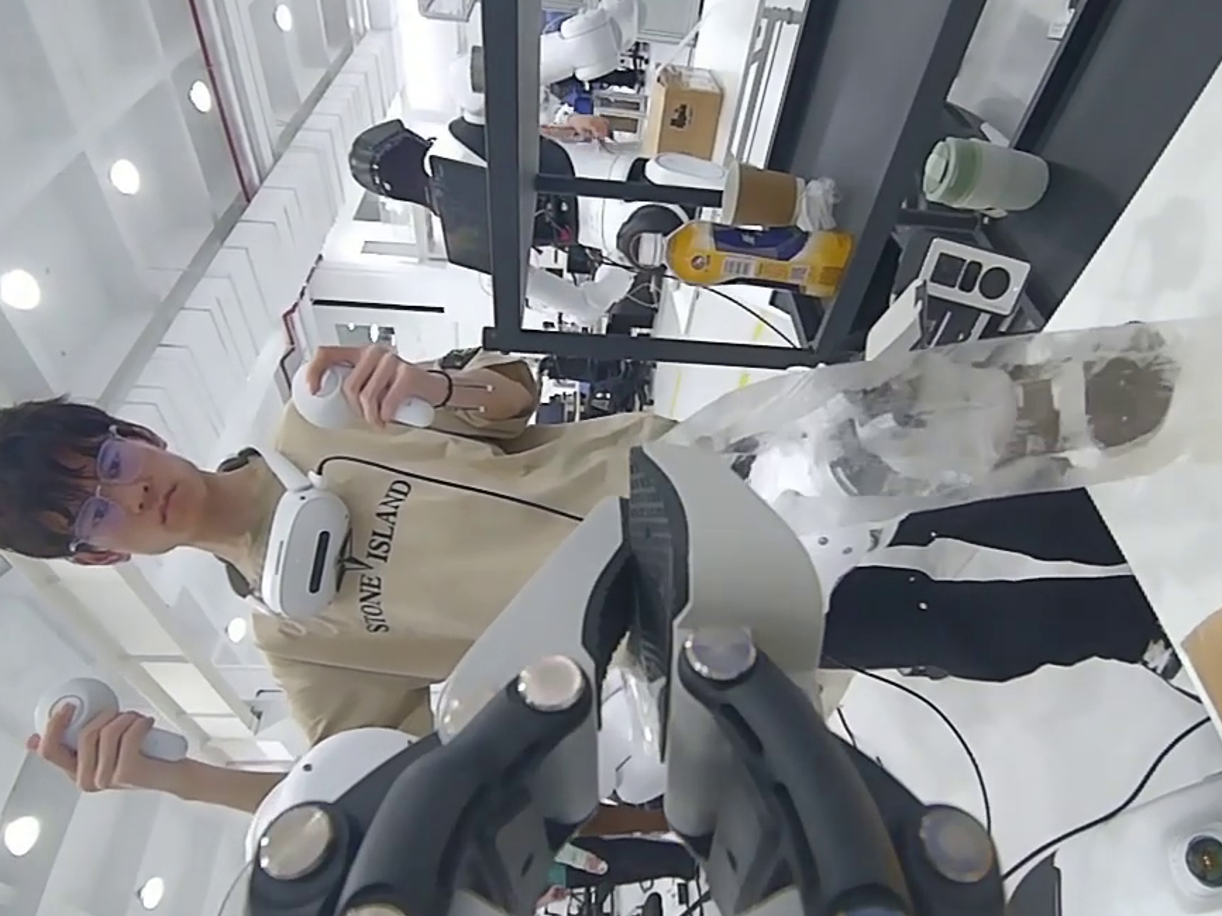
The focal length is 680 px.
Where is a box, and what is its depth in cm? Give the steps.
Position in the image: (687, 97)
Endpoints: (649, 108), (718, 120)
Apparent span = √((718 − 649)² + (120 − 108)²) = 70 px
Real span ≈ 16.3 cm
Distance = focal length × real span ÷ apparent span = 680 × 16.3 ÷ 70 = 158.3 cm
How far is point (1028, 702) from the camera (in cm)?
129.6
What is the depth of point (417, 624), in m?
0.822
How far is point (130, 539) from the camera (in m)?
0.780
